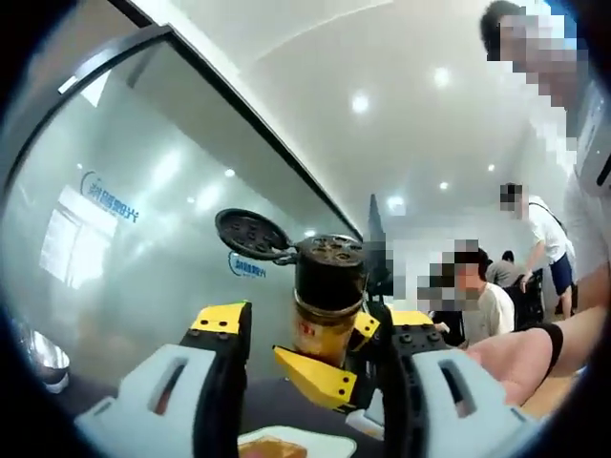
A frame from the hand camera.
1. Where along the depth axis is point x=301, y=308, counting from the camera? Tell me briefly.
In camera coordinates, point x=301, y=308 has a depth of 10cm.
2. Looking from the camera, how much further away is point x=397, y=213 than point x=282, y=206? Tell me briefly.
Relative to the camera, point x=397, y=213 is deeper than point x=282, y=206 by 136cm.
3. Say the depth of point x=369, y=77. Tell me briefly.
The camera is separated from point x=369, y=77 by 112cm.
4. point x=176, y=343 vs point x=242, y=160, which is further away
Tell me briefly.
Of point x=176, y=343 and point x=242, y=160, the one farther from the camera is point x=242, y=160.
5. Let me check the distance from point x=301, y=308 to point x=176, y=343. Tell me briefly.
Straight-line distance, point x=301, y=308 to point x=176, y=343: 66cm.
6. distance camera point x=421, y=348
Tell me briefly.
Point x=421, y=348 is at a depth of 6cm.
